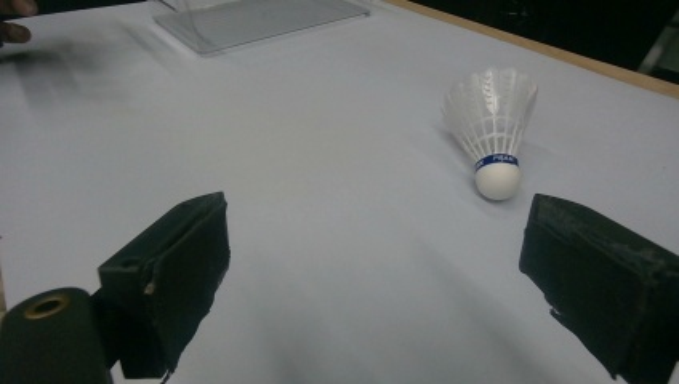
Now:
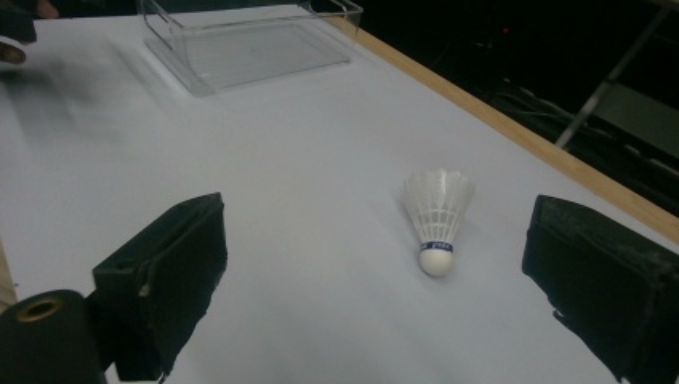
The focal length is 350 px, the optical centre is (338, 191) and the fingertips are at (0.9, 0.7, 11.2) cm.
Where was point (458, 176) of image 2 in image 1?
[514, 73]
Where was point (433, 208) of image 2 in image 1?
[485, 116]
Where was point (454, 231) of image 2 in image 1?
[516, 141]
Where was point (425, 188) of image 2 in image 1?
[471, 94]
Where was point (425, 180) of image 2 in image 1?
[470, 84]
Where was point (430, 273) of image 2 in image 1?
[491, 198]
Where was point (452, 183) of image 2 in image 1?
[506, 82]
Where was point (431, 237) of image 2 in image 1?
[488, 152]
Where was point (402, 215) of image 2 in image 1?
[448, 143]
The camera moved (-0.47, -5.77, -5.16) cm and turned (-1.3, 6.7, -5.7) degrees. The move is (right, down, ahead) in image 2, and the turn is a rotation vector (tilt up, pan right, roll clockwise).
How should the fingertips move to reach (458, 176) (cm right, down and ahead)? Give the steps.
Same point in image 1: (514, 73)
Lens distortion: small
With the camera's turn undone = (514, 73) rotated by (1.3, -6.7, 5.7) degrees = (477, 86)
Shift in y = 86 − 176 = -90 px
Pixels from centre = 86 − 191 = -105 px
Depth = (focal length × move down − pixels from centre × move ahead) / shift = (350 × (-5.77) − (-105) × (-5.16)) / (-90) = (-2019.5 − 541.8) / (-90) = -2561.3 / (-90) = 28.5 cm
Right of the camera = (x − centre x) × depth / focal length = (458 − 338) × 28.5 / 350 = 9.8 cm
Down from the camera = (y − centre y) × depth / focal length = (176 − 191) × 28.5 / 350 = -1.2 cm
From the fingertips = (right, down, depth) − fingertips = (9.8, -1.2, 28.5) − (0.9, 0.7, 11.2) = (8.9, -1.9, 17.3) cm
Is that point where the fingertips would close? no
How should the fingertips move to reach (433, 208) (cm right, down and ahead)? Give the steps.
Same point in image 1: (485, 116)
Lens distortion: small
With the camera's turn undone = (485, 116) rotated by (1.3, -6.7, 5.7) degrees = (446, 123)
Shift in y = 123 − 208 = -85 px
Pixels from centre = 123 − 191 = -68 px
Depth = (focal length × move down − pixels from centre × move ahead) / shift = (350 × (-5.77) − (-68) × (-5.16)) / (-85) = (-2019.5 − 350.88) / (-85) = -2370.38 / (-85) = 27.9 cm
Right of the camera = (x − centre x) × depth / focal length = (433 − 338) × 27.9 / 350 = 7.6 cm
Down from the camera = (y − centre y) × depth / focal length = (208 − 191) × 27.9 / 350 = 1.4 cm
From the fingertips = (right, down, depth) − fingertips = (7.6, 1.4, 27.9) − (0.9, 0.7, 11.2) = (6.7, 0.7, 16.7) cm
Is that point where the fingertips would close? no
